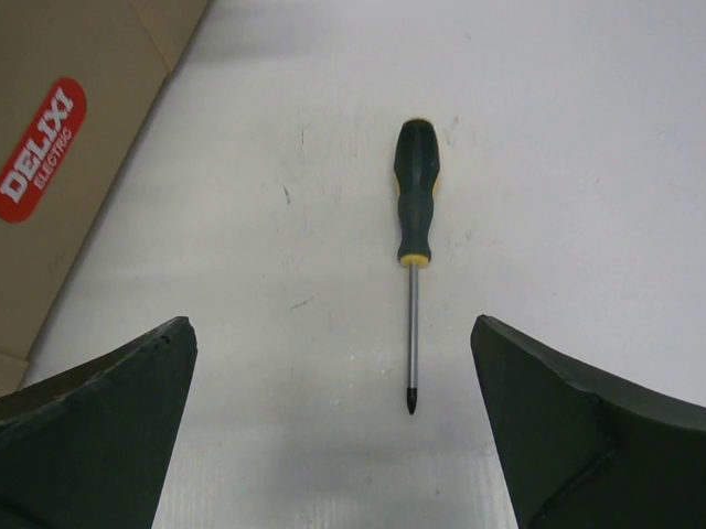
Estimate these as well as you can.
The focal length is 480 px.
Please estimate the fingertips' distance from the screwdriver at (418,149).
1: 5.5 inches
2: 2.1 inches
3: 3.4 inches
4: 8.9 inches
1
Please estimate the fingertips' distance from the red label.
1: 16.7 inches
2: 6.8 inches
3: 4.4 inches
4: 10.7 inches
2
